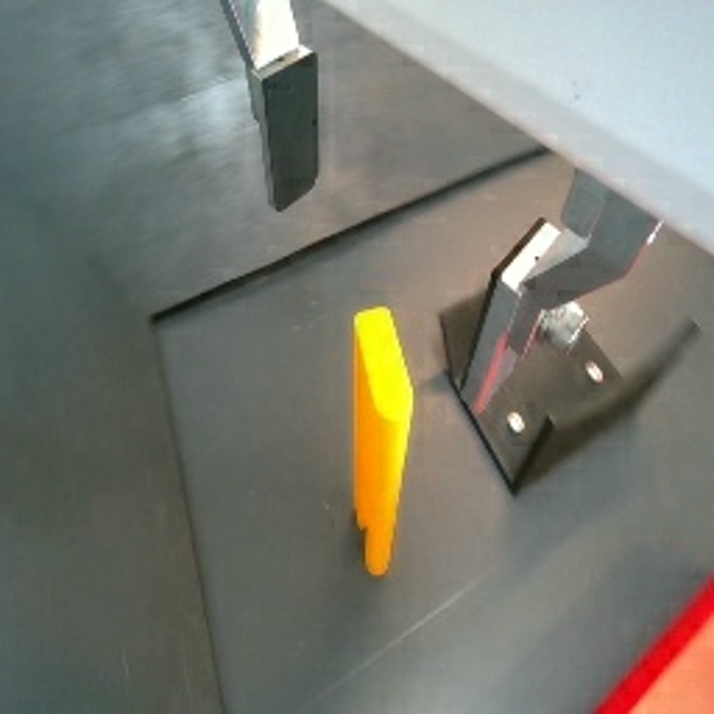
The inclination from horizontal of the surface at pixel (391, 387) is 1°.
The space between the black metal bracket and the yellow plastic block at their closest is 0.088 metres.
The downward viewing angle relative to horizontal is 54°.
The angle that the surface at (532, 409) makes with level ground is 1°.
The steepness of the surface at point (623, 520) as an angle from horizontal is 0°.
